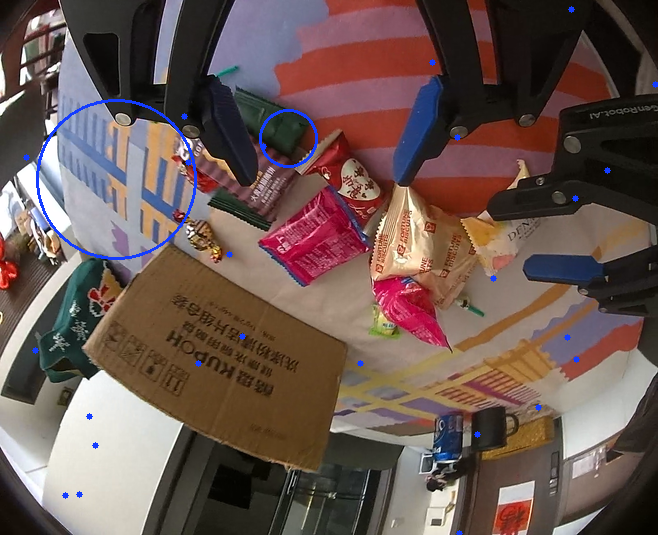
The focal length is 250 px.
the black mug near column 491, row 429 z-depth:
33.4 cm
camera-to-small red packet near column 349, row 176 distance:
13.5 cm
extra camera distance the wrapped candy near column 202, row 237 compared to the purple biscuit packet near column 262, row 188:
4.8 cm
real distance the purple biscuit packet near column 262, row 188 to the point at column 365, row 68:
9.4 cm
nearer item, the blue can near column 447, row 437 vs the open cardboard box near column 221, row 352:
the open cardboard box
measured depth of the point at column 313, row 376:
22.5 cm
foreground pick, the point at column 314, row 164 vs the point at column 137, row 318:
the point at column 314, row 164
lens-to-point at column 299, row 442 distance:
17.3 cm
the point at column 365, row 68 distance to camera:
10.9 cm
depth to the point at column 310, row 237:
17.0 cm
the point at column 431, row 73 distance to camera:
10.2 cm
